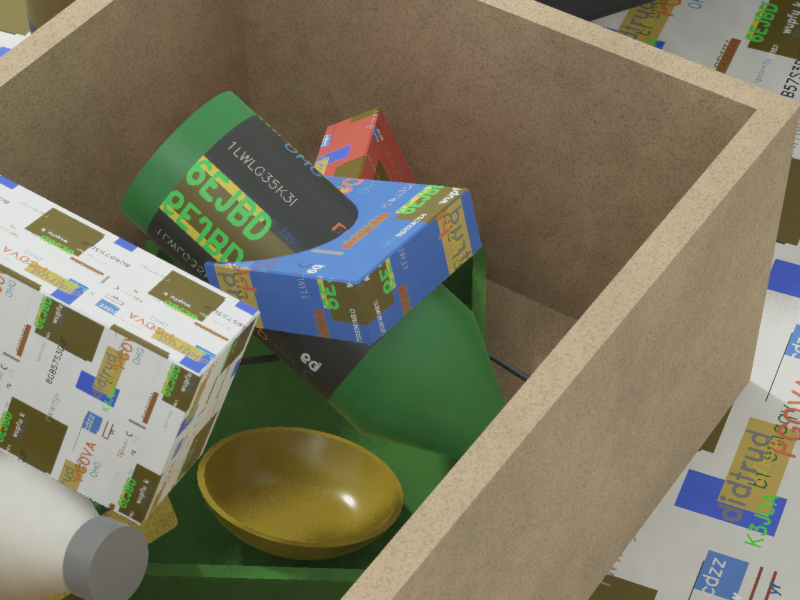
Question: Compare the depth of the box at (361, 263) and the bowl at (299, 492). Which is farther?
Answer: the bowl

Question: Is it the case that the bottle at (291, 209) lies farther from the camera than point (570, 225)? Reply YES or NO.
Answer: NO

Question: Estimate the distance that separates point (69, 104) and the bottle at (291, 209). Roughly is fine.
Answer: approximately 6 inches

Question: So how far is the bowl at (299, 492) from the box at (361, 263)? Roughly is fine.
Answer: approximately 6 inches

